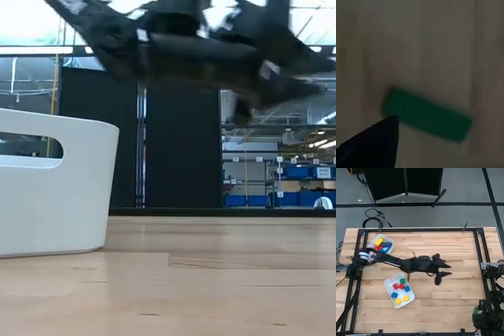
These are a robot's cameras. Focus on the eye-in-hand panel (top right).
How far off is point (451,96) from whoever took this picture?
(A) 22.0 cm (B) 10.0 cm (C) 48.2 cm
A
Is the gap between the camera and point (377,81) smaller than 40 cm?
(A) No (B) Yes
B
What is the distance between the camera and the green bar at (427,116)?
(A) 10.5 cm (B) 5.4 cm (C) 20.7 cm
C
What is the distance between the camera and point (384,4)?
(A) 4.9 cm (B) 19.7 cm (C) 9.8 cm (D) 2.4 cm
B
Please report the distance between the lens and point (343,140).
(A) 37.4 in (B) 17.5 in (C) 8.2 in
C
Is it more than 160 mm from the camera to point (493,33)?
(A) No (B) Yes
B
